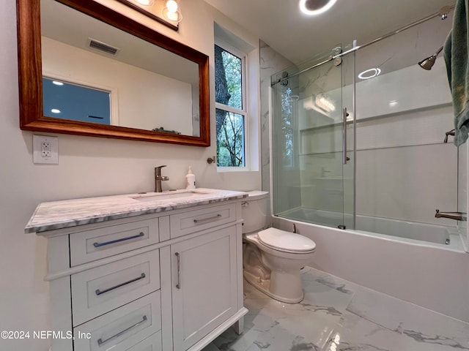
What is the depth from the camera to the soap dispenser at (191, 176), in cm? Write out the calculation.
Edges: (189, 166), (190, 189)
Actual span across the view ≈ 17.1 cm
Span in the image = √((190 − 189)² + (189 − 166)²) = 23 px
Focal length ≈ 190 px
Depth = focal length × actual span / span in the image = 190 × 17.1 / 23 = 141.3 cm
